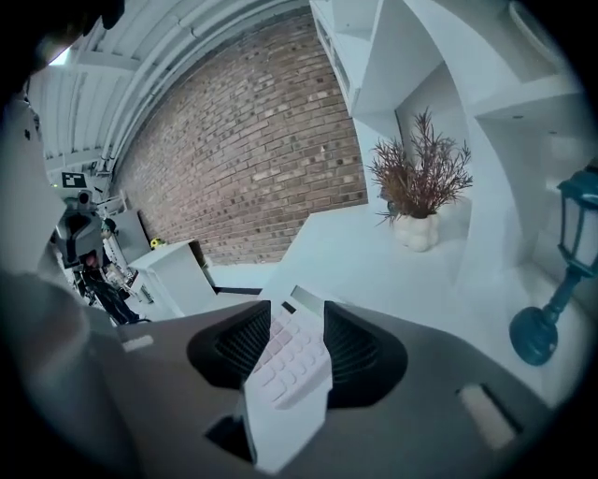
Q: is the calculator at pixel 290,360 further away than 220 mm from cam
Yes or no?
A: no
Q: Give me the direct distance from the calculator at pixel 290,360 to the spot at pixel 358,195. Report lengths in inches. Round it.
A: My estimate is 37 in.
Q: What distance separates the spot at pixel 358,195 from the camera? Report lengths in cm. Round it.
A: I'd say 89 cm.
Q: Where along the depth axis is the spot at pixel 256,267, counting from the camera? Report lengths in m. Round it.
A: Approximately 1.31 m.
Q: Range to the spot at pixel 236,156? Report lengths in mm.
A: Close to 963 mm.
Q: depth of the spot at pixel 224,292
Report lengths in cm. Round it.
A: About 155 cm.
